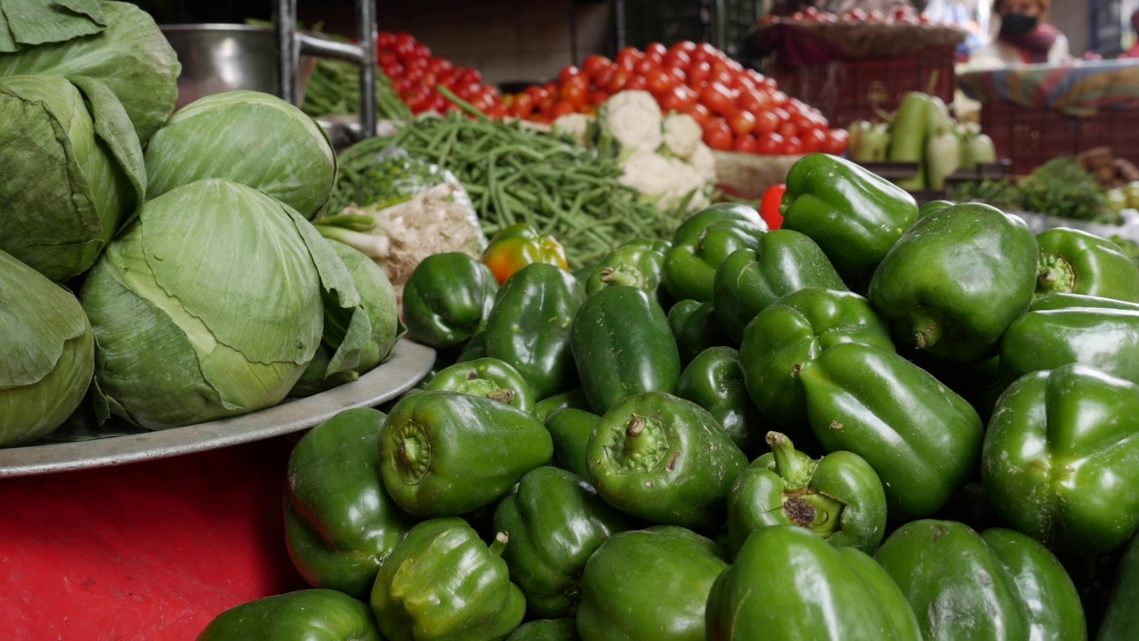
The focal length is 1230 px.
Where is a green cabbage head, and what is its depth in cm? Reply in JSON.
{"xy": [214, 304], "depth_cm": 80.4}
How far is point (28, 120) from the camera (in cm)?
76.7
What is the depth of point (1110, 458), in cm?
69.1
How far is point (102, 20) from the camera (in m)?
0.84
